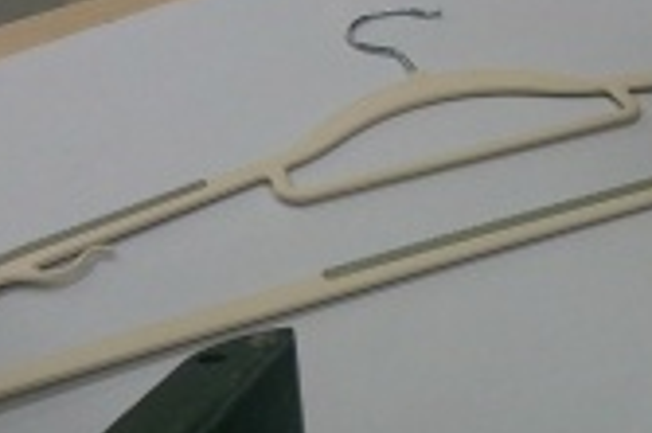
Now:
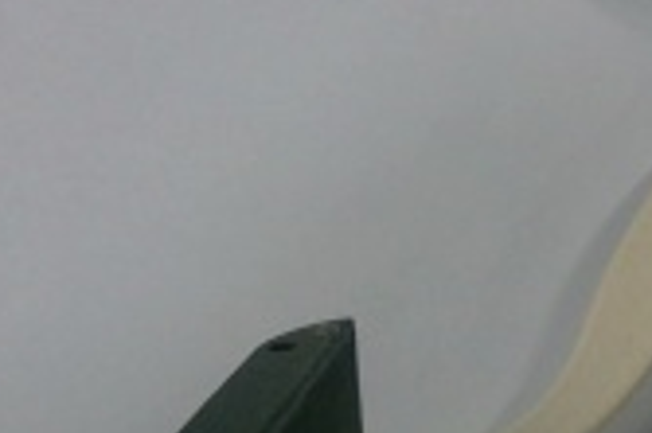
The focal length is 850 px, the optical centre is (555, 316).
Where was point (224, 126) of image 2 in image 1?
[376, 127]
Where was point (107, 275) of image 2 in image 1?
[313, 169]
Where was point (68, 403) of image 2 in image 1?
[290, 208]
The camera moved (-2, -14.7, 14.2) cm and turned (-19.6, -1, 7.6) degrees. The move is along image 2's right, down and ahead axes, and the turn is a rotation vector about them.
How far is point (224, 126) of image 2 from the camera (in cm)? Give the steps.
Same point in image 1: (376, 127)
Lens distortion: small
Without the rotation = (376, 127) rotated by (19.6, 1, -7.6) degrees = (319, -185)
Disparity in y = -185 − 126 = -311 px
Pixels from centre = -185 − 316 = -501 px
Depth = (focal length × move down − pixels from centre × move ahead) ÷ disparity = (850 × (-14.7) − (-501) × 14.2) ÷ (-311) = (-12495 − (-7114.2)) ÷ (-311) = -5380.8 ÷ (-311) = 17.3 cm
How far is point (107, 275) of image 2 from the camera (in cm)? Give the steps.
Same point in image 1: (313, 169)
Lens distortion: small
Without the rotation = (313, 169) rotated by (19.6, 1, -7.6) degrees = (260, -121)
Disparity in y = -121 − 275 = -396 px
Pixels from centre = -121 − 316 = -437 px
Depth = (focal length × move down − pixels from centre × move ahead) ÷ disparity = (850 × (-14.7) − (-437) × 14.2) ÷ (-396) = (-12495 − (-6205.4)) ÷ (-396) = -6289.6 ÷ (-396) = 15.9 cm
